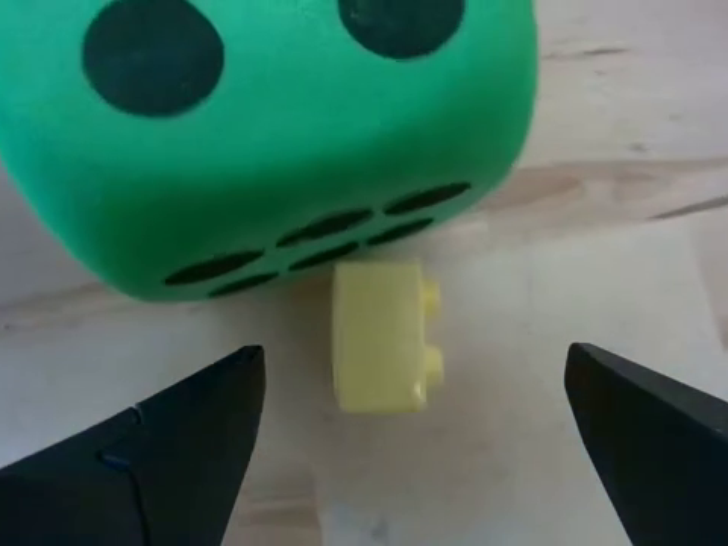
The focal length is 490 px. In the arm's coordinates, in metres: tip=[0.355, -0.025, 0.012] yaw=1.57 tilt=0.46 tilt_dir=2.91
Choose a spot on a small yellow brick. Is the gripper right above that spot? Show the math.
Small yellow brick: pixel (382, 340)
Spot straight below the gripper: (421, 363)
Gap right in the image ≈ -0.008 m
Gap up in the image ≈ 0.005 m
Image right, in the arm's axes = (cos(yaw), sin(yaw)) = (cos(1.57), sin(1.57)) = (0.001, 1.000)
Image up, in the arm's axes = (-sin(yaw), cos(yaw)) = (-1.000, 0.001)
Move = gap right × image right + gap up × image up = -0.008 × (0.001, 1.000) + 0.005 × (-1.000, 0.001) = (-0.005, -0.008) m
New position = tip + move = (0.355, -0.025) + (-0.005, -0.008) = (0.350, -0.033) m
Distance to move = √((-0.005)² + (-0.008)²) = 0.009 m
Lined up (within 0.02 m)? 0.009 < 0.02, so yes
